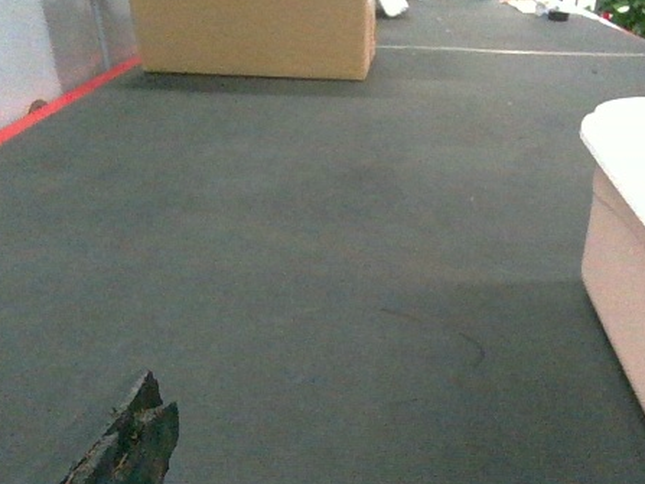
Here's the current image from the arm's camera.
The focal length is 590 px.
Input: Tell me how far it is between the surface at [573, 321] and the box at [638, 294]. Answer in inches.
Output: 3.9 in
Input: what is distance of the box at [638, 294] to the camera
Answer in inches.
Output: 14.4 in
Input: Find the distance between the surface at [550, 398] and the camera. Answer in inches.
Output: 15.3 in
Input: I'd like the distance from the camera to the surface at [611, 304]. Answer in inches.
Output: 16.5 in
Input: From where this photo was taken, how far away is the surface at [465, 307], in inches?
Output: 19.1 in
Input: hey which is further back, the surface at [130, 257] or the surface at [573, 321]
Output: The surface at [130, 257]
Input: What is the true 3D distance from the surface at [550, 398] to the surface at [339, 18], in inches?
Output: 35.0 in
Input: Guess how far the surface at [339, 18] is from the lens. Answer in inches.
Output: 43.2 in
